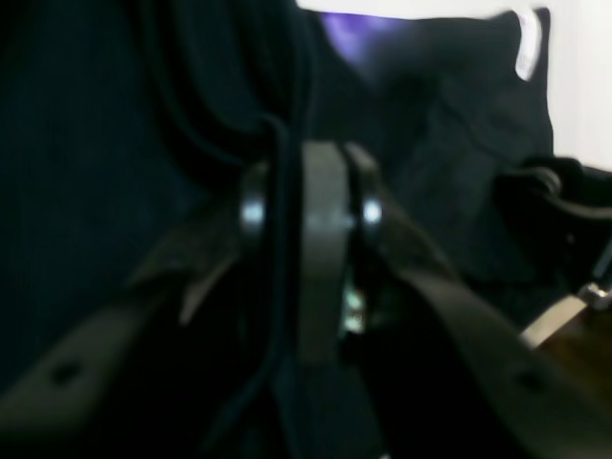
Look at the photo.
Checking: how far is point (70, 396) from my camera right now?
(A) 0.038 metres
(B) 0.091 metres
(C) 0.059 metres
C
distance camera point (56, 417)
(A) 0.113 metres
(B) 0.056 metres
B
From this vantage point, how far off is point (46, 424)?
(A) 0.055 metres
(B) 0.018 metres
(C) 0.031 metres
A
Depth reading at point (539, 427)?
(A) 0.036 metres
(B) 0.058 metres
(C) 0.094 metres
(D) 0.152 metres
B
